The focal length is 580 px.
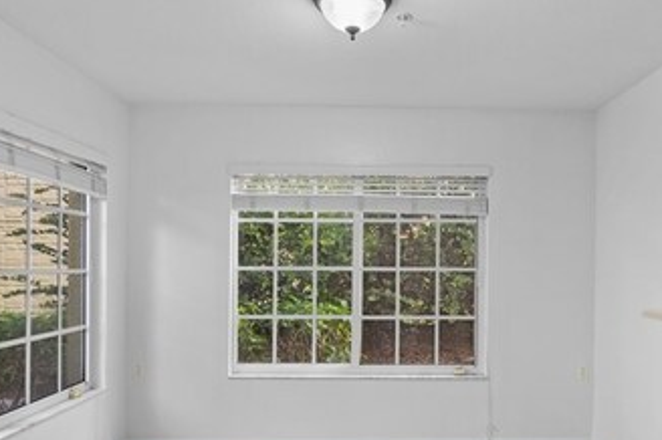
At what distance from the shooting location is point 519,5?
253 centimetres

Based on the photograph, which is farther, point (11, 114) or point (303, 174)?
point (303, 174)

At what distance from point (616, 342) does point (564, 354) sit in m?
0.44

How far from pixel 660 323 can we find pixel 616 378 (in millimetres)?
696

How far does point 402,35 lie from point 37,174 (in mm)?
1985

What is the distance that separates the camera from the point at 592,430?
392 cm

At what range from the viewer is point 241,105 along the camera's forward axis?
14.1ft

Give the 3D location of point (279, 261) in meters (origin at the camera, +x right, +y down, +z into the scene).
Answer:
(-0.36, 0.32, 4.31)

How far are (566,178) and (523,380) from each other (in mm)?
1500

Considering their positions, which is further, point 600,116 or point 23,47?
point 600,116

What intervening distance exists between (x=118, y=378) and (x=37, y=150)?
5.40 ft

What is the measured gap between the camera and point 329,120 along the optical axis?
4.24 meters

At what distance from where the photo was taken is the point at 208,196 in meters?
4.27

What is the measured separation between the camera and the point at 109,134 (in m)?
4.03

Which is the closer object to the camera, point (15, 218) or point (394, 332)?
point (15, 218)

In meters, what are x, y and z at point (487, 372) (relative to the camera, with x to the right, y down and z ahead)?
(1.14, 1.11, 4.03)

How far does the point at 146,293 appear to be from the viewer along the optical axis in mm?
4228

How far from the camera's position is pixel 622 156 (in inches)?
145

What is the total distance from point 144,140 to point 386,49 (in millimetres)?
2041

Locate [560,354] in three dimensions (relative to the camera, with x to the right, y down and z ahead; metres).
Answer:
(1.68, 0.98, 4.01)

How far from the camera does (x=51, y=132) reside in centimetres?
331
